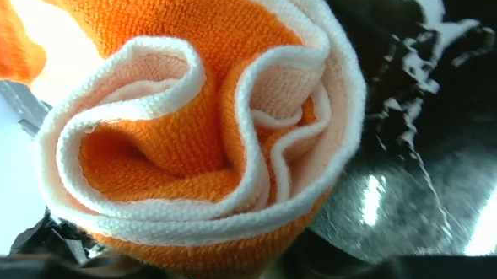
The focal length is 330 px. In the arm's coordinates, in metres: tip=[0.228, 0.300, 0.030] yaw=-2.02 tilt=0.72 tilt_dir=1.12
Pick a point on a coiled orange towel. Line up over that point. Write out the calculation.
Coiled orange towel: at (197, 76)
Where the gripper would land: (257, 169)
Gap right in the picture ≈ 0.012 m, after correcting for the viewing angle (in raw pixels, the point is left of the landing spot)
Gap up in the picture ≈ 0.085 m
Picture right, in the arm's axes = (cos(yaw), sin(yaw)) = (cos(-2.02), sin(-2.02)) = (-0.434, -0.901)
Picture up, in the arm's axes = (-sin(yaw), cos(yaw)) = (0.901, -0.434)
Move = gap right × picture right + gap up × picture up = 0.012 × (-0.434, -0.901) + 0.085 × (0.901, -0.434) = (0.071, -0.048) m
Target = tip + move = (0.228, 0.300) + (0.071, -0.048) = (0.299, 0.252) m
Distance to move = √(0.071² + (-0.048)²) = 0.086 m
Lined up to begin with (within 0.02 m)? 0.086 ≥ 0.02, so no
